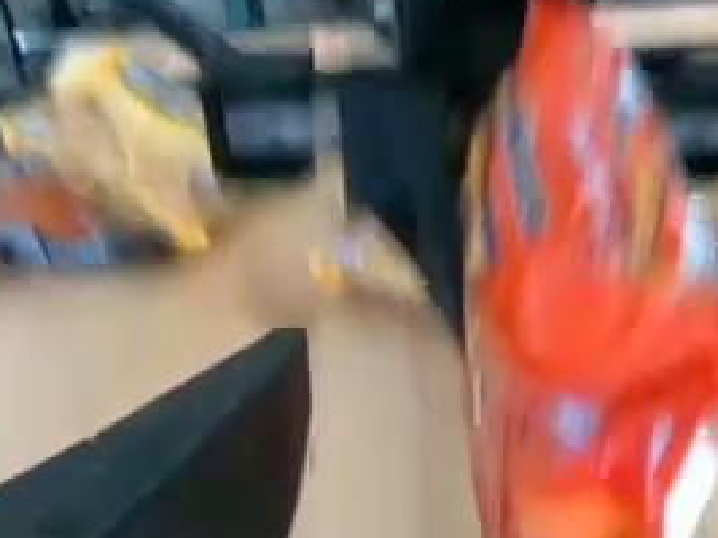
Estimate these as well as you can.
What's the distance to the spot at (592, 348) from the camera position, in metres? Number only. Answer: 0.133
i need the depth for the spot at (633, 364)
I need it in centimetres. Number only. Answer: 12.9
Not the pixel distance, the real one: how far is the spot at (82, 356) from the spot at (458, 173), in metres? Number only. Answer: 0.290
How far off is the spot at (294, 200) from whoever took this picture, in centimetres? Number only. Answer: 57.0
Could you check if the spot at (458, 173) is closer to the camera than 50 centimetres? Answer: Yes.
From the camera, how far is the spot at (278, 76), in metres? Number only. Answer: 0.279
